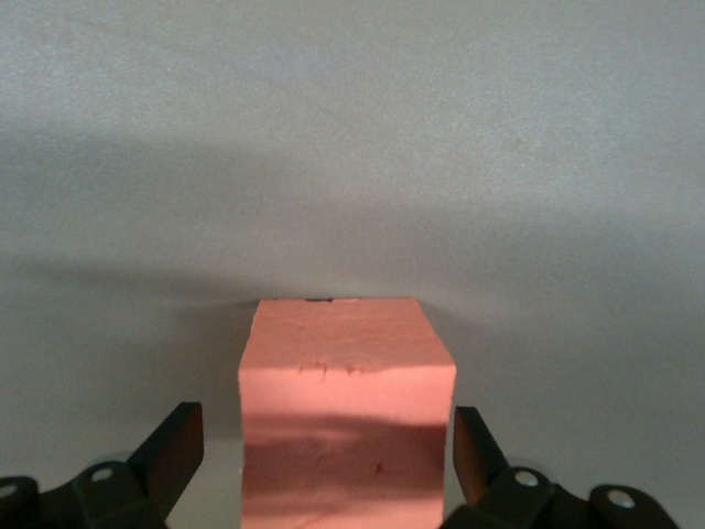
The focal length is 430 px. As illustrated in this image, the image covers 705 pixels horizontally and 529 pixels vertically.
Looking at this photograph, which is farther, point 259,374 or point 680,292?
point 680,292

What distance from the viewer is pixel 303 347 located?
0.125m

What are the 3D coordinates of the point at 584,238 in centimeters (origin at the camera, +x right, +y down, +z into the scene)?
(9.3, -1.2, 17.3)

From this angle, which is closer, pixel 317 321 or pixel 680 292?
pixel 317 321

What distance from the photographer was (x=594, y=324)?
0.183 m

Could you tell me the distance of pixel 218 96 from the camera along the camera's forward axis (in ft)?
0.488

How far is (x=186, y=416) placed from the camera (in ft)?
0.452

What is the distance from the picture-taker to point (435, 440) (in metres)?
0.119

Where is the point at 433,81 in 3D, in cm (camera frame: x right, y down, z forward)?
(2.8, -6.8, 15.3)

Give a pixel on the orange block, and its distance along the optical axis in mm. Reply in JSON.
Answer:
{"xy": [345, 414], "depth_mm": 115}

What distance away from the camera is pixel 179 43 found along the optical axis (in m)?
0.144

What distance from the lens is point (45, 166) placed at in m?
0.150

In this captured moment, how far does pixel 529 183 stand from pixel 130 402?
18.3 cm

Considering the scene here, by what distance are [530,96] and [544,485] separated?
130 millimetres

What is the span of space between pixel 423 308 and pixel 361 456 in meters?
0.071

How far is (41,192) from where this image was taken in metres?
0.152

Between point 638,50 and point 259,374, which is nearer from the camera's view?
point 259,374
